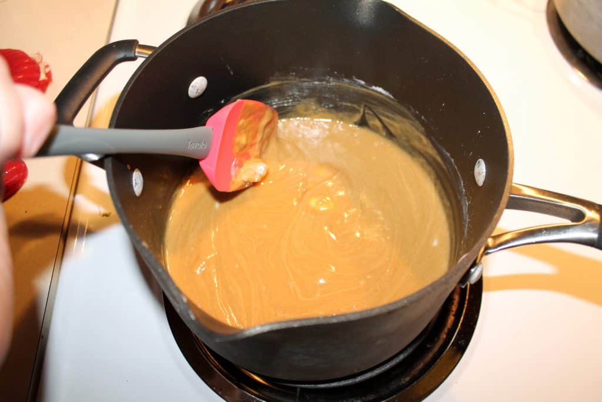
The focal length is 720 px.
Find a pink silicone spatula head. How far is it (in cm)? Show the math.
Location: (238, 144)
Edge pixels: (221, 190), (255, 100)
Span in pixels = sqrt((255 - 221)^2 + (190 - 100)^2) = 96 px
True span ≈ 6.2 cm
Depth = focal length * true span / span in pixels = 720 * 6.2 / 96 = 46.5 cm
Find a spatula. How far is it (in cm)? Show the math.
Location: (204, 143)
Edge pixels: (45, 143), (266, 143)
Span in pixels = 266 - 45 = 221 px
True span ≈ 13.9 cm
Depth = focal length * true span / span in pixels = 720 * 13.9 / 221 = 45.3 cm
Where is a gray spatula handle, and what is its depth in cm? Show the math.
Location: (129, 142)
Edge pixels: (46, 142), (210, 142)
Span in pixels = 210 - 46 = 164 px
True span ≈ 8.6 cm
Depth = focal length * true span / span in pixels = 720 * 8.6 / 164 = 37.8 cm
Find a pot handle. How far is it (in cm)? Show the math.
Location: (95, 75)
Edge pixels: (56, 111), (133, 39)
Span in pixels = sqrt((133 - 56)^2 + (111 - 39)^2) = 105 px
True span ≈ 5.8 cm
Depth = focal length * true span / span in pixels = 720 * 5.8 / 105 = 39.8 cm
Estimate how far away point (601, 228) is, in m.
0.356
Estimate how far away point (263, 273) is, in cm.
46.2
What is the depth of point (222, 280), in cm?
46.3
